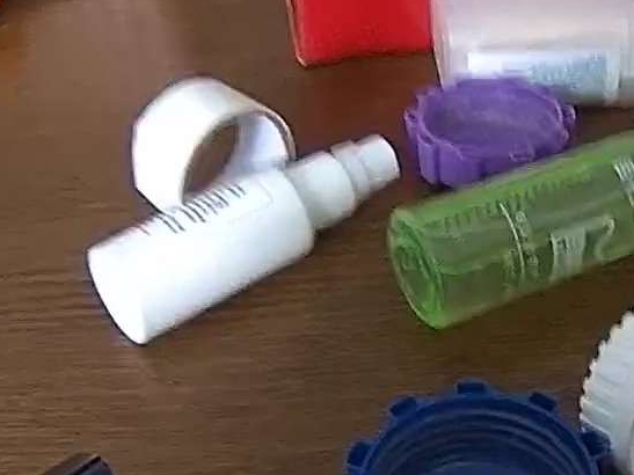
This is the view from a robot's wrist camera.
<question>Going left to right through the image, is the green bottle at pixel column 549, row 225 the first of the white bottle at pixel column 237, row 242 and the green bottle at pixel column 549, row 225 you would count?</question>
<answer>no</answer>
<question>With only leftward moves allowed in the camera's view, which of the purple cap at pixel column 488, row 129 or the white bottle at pixel column 237, row 242 should be moved to close the gap between them?</question>
<answer>the purple cap</answer>
<question>A horizontal line sweeps down the photo from the top edge. Which of the purple cap at pixel column 488, row 129 or the white bottle at pixel column 237, row 242 does it touch first?</question>
<answer>the purple cap</answer>
<question>If a scanner read this picture from top to bottom, which of the white bottle at pixel column 237, row 242 or the purple cap at pixel column 488, row 129 would get scanned last?</question>
<answer>the white bottle</answer>
